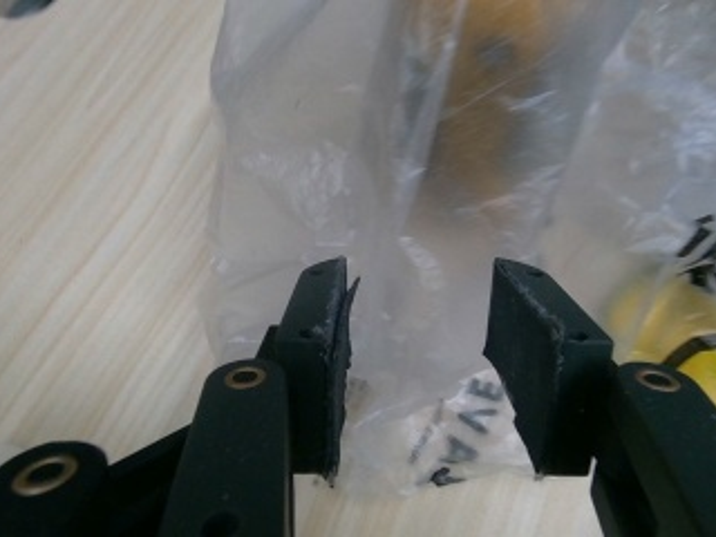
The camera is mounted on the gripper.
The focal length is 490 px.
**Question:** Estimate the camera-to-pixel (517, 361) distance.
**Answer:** Maybe 0.089 metres.

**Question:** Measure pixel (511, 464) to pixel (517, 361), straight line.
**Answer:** roughly 0.123 metres

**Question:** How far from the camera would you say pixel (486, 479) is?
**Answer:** The camera is 0.191 metres from pixel (486, 479).

